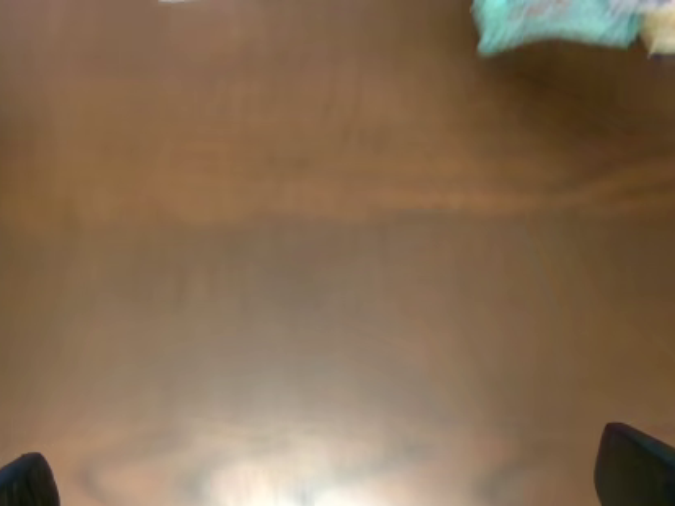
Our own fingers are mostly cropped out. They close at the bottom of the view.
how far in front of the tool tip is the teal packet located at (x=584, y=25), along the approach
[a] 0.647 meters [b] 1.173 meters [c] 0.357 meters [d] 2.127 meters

c

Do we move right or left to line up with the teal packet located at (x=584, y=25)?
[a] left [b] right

b

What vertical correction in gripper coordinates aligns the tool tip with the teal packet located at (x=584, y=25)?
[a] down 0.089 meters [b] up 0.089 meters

b

